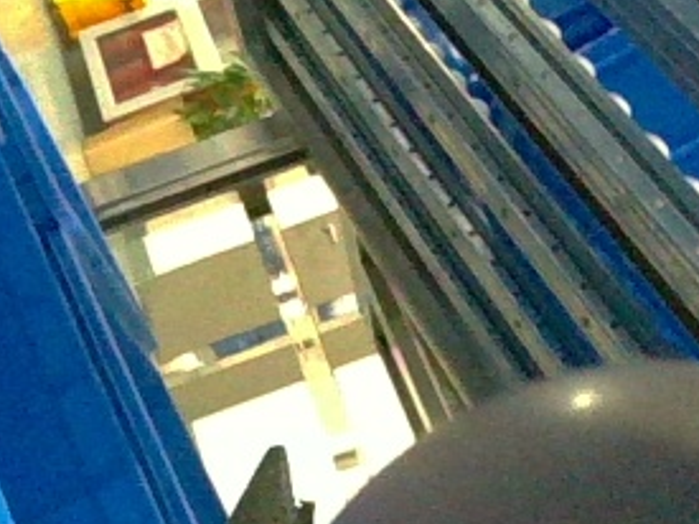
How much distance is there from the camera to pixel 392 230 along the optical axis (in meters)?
1.220

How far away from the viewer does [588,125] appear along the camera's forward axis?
662mm

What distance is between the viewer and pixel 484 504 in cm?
7.5

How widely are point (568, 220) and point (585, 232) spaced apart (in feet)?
0.057

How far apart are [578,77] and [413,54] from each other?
27.1 centimetres

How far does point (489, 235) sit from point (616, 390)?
932 millimetres

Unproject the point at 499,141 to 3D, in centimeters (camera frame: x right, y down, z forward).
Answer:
(12.6, -10.2, 87.1)

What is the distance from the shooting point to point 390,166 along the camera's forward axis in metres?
1.161

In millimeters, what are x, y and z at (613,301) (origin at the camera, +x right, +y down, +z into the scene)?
(200, 30, 793)

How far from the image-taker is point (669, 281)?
67.2 cm

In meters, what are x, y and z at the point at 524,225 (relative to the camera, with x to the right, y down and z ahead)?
(0.143, -0.030, 0.853)

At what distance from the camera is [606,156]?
65.4 cm

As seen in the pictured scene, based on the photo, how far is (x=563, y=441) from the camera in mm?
77

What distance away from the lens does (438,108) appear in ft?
3.041

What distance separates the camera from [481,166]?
88.9cm
